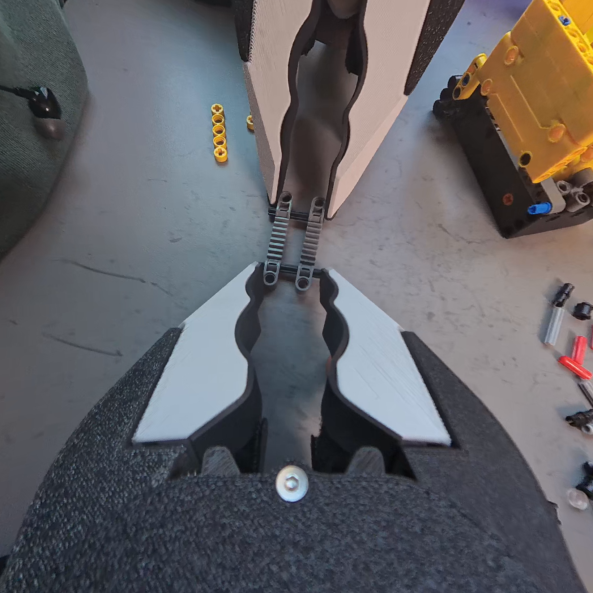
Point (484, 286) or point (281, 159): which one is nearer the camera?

Point (281, 159)

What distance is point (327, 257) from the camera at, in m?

0.163 meters

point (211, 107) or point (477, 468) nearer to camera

Point (477, 468)

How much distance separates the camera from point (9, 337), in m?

0.135 meters

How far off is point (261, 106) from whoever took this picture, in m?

0.135 meters

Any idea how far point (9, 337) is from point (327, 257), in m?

0.158 meters

